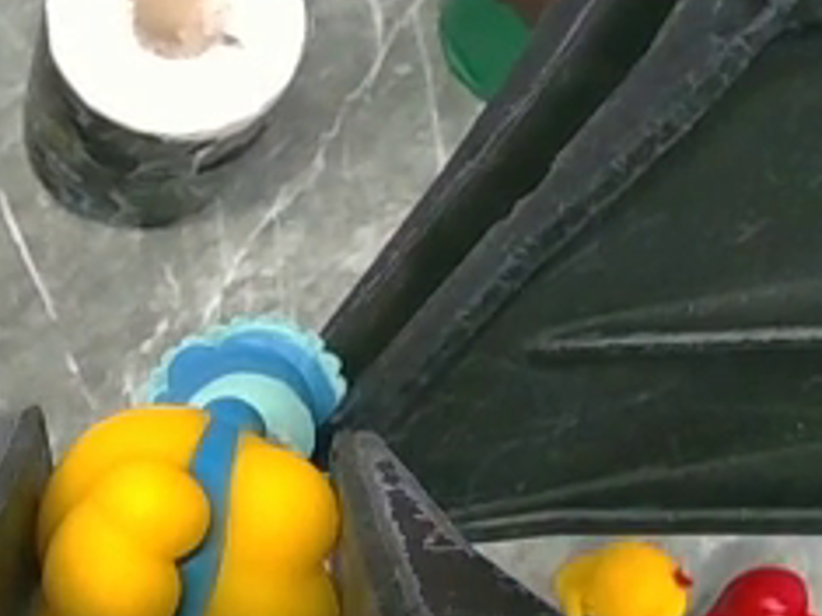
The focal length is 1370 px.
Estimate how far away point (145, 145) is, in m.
0.506
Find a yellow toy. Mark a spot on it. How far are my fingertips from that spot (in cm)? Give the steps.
Where the fingertips would meet: pixel (199, 455), depth ≈ 14.9 cm
Yellow toy: pixel (627, 589), depth ≈ 54.3 cm
Ahead = object depth − fingertip depth = 54.3 − 14.9 = 39.4 cm
Right of the fingertips ≈ 15.4 cm
Down from the fingertips ≈ 10.0 cm
Total distance = √(ahead² + right² + down²) = √(39.4² + 15.4² + 10.0²) = 43.5 cm
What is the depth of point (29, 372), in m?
0.564
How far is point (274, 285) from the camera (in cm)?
60.0
